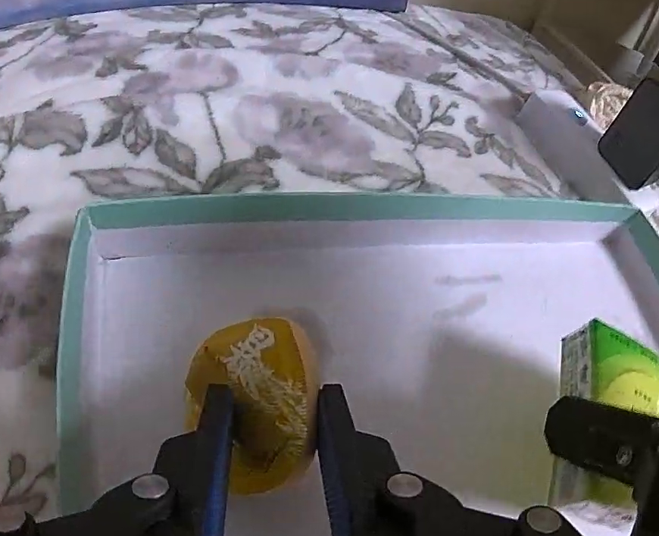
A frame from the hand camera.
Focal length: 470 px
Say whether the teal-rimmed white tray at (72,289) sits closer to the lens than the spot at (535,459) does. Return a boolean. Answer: true
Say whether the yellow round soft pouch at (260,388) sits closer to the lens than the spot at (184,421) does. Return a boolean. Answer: true
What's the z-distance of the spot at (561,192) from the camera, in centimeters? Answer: 27.4 centimeters.
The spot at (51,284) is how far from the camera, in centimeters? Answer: The depth is 15.5 centimeters.
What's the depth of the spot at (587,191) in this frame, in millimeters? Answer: It's about 275 millimeters away.
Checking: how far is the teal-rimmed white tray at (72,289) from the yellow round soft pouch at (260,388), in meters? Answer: It's about 0.074 meters.
